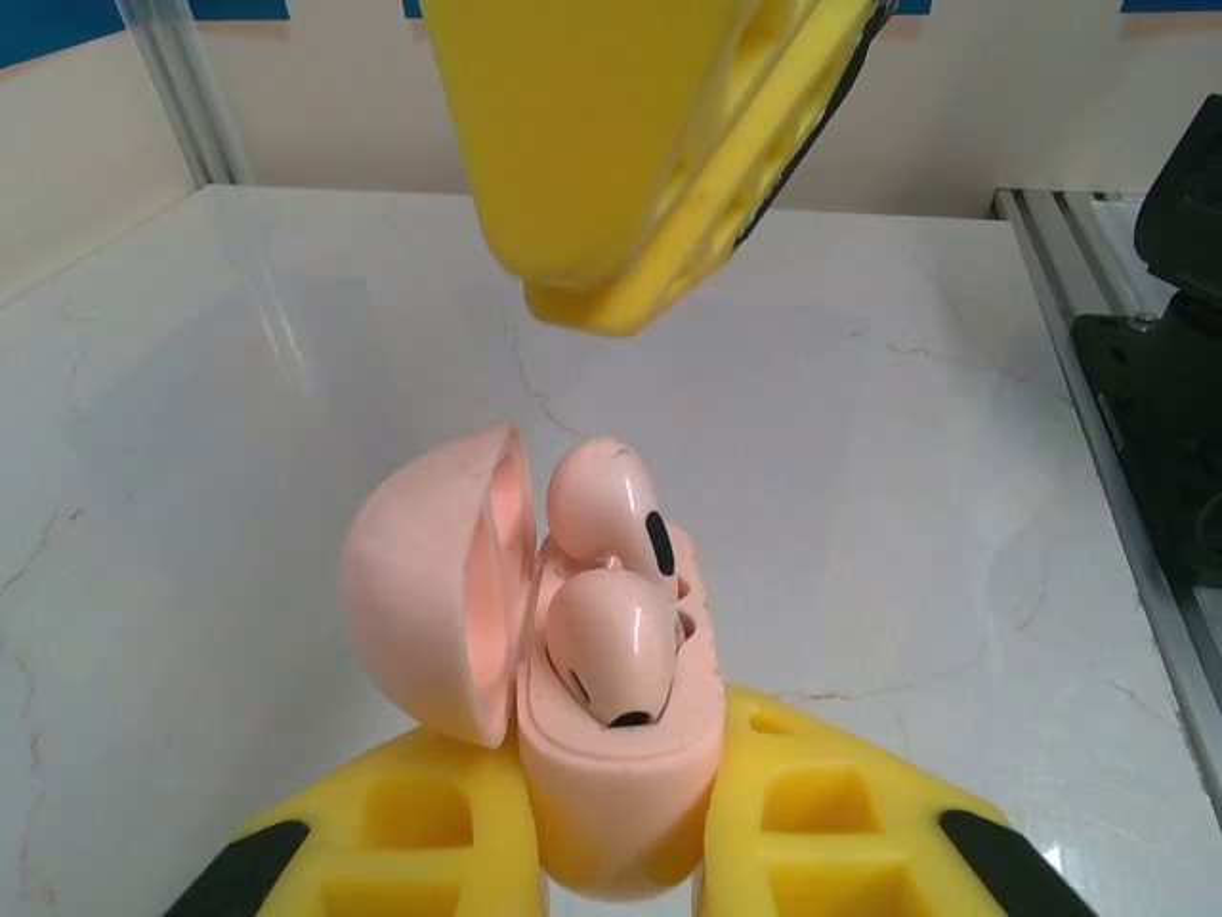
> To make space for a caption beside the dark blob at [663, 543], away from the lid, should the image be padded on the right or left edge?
right
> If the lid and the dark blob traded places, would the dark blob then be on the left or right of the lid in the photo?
left
